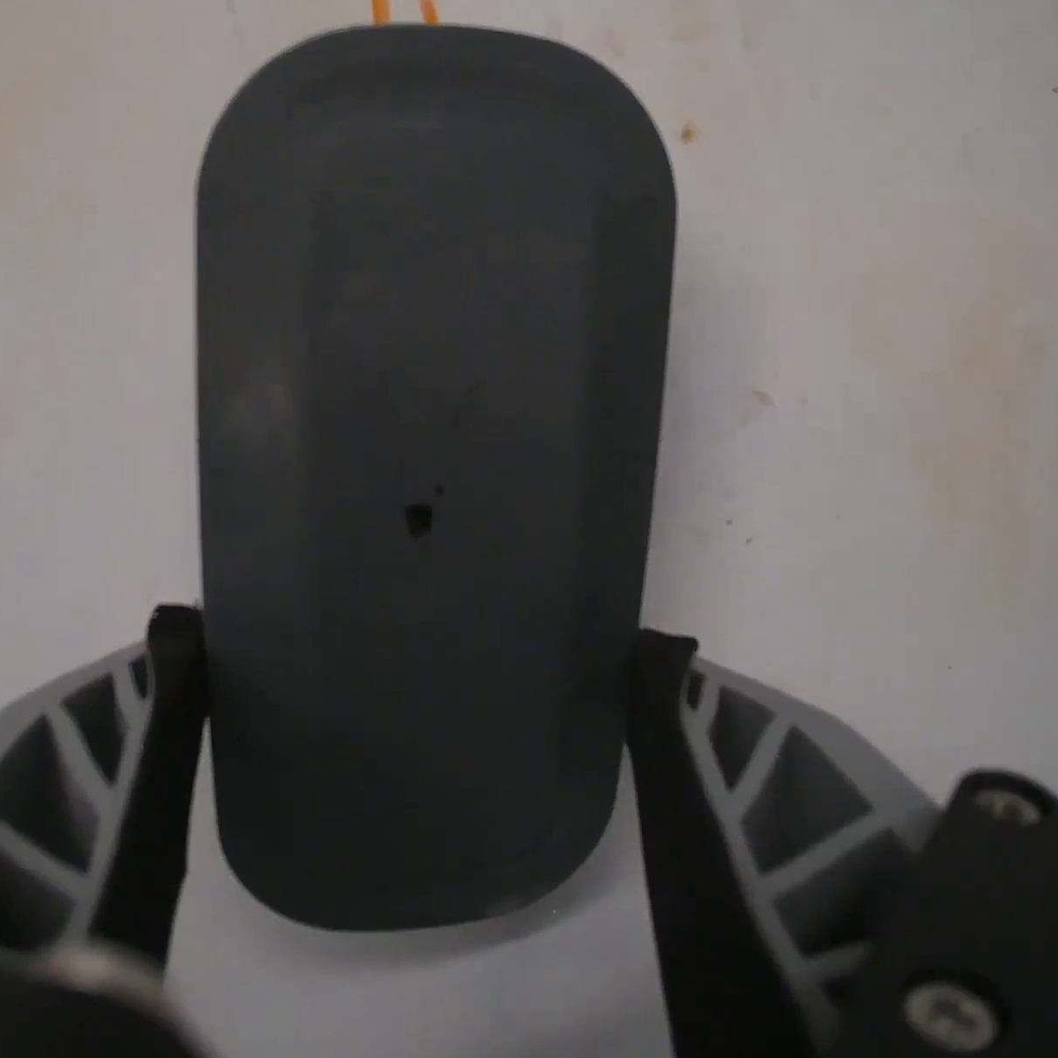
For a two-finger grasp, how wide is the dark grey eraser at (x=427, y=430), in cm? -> 5.8
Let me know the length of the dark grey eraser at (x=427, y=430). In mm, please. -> 120
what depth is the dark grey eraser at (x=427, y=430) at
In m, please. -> 0.100
